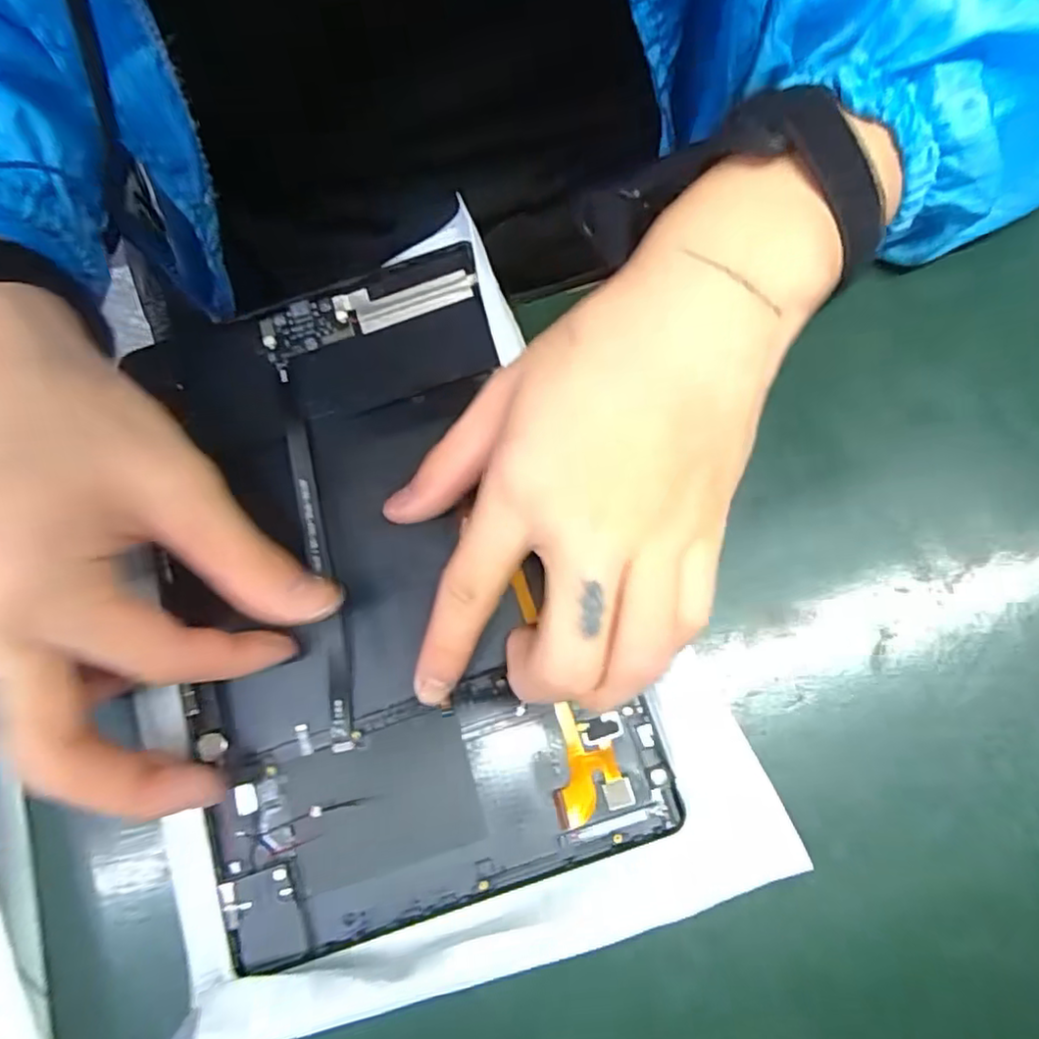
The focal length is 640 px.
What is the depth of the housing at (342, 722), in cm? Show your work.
Opposite edges: (262, 313), (463, 909)
True span ≈ 23.4 cm
Span in the image = sqrt((463 - 262)^2 + (909 - 313)^2) = 629 px
Depth = focal length * true span / span in the image = 640 * 23.4 / 629 = 23.8 cm
